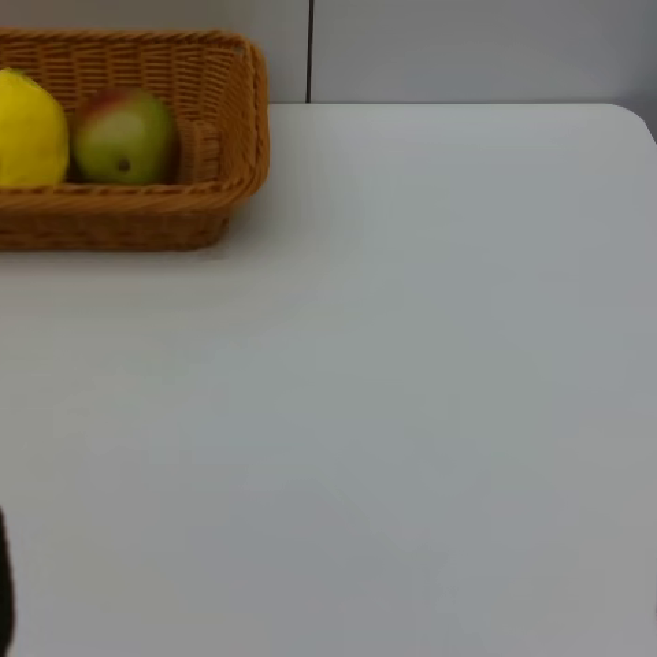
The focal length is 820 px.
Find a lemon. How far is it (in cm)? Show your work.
Location: (17, 136)
Edge pixels: (15, 71), (15, 185)
Size in the image = 185 - 71 = 114 px
Real size: about 7.4 cm
Depth = focal length * real size / size in the image = 820 * 7.4 / 114 = 53.2 cm
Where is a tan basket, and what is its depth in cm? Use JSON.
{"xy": [208, 74], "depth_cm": 63.5}
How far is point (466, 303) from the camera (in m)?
0.53
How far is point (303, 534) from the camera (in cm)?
41.3
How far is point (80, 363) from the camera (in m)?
0.48
